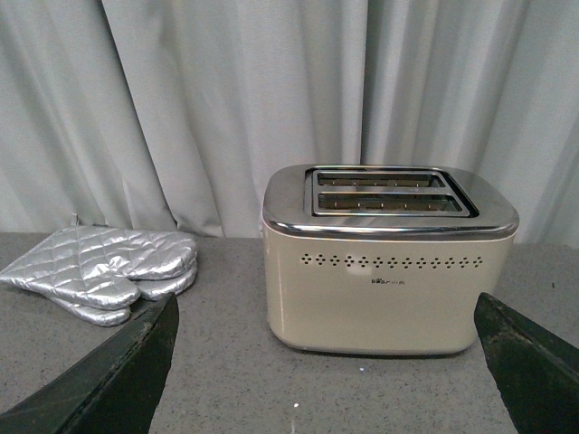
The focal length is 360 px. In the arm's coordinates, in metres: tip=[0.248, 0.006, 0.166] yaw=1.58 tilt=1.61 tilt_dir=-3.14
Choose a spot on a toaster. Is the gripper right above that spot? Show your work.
Toaster: at (389, 262)
Going straight down, the gripper lands: below the picture
Offset right in the picture ≈ 0.080 m
Offset up in the picture ≈ 0.196 m
Picture right, in the arm's axes = (cos(yaw), sin(yaw)) = (cos(1.58), sin(1.58)) = (-0.009, 1.000)
Picture up, in the arm's axes = (-sin(yaw), cos(yaw)) = (-1.000, -0.009)
Move = offset right · picture right + offset up · picture up = 0.080 · (-0.009, 1.000) + 0.196 · (-1.000, -0.009) = (-0.197, 0.078) m
Goal = tip + move = (0.248, 0.006) + (-0.197, 0.078) = (0.051, 0.084) m
Distance to move = √((-0.197)² + 0.078²) = 0.212 m
Lined up (within 0.02 m)? 0.212 ≥ 0.02, so no
